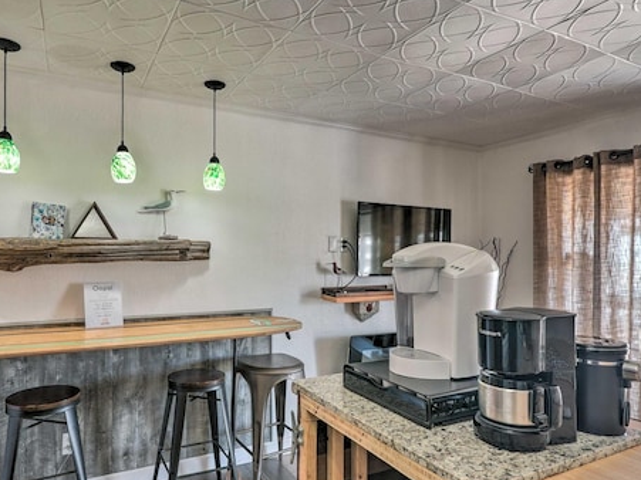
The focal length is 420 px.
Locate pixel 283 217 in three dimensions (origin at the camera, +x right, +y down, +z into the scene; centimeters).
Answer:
(-29, -16, 310)

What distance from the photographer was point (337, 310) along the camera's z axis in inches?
131

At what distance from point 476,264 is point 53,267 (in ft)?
7.17

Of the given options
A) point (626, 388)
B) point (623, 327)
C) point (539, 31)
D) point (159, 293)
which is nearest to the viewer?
point (626, 388)

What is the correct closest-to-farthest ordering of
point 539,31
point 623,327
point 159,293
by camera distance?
1. point 539,31
2. point 159,293
3. point 623,327

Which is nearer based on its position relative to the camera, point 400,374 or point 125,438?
point 400,374

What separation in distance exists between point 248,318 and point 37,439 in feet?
4.54

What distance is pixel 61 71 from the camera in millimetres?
2235

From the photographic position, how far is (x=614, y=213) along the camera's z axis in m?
3.15

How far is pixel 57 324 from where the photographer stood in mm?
2228

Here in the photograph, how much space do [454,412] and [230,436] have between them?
59.4 inches

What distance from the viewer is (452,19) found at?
1.93 meters

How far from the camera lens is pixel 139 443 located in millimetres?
2408

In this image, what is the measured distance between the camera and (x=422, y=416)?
117 centimetres

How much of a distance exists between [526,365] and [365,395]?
1.67ft

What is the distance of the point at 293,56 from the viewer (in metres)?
2.19

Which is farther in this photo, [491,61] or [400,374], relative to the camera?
[491,61]

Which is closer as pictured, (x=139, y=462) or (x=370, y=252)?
(x=139, y=462)

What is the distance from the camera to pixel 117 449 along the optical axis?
2.34 m

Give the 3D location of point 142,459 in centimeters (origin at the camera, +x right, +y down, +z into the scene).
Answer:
(-109, 135, 241)

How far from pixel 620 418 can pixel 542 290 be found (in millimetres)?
2561

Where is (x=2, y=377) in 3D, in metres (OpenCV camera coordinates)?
(-1.72, 0.74, 2.05)

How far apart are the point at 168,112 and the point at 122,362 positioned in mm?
1604
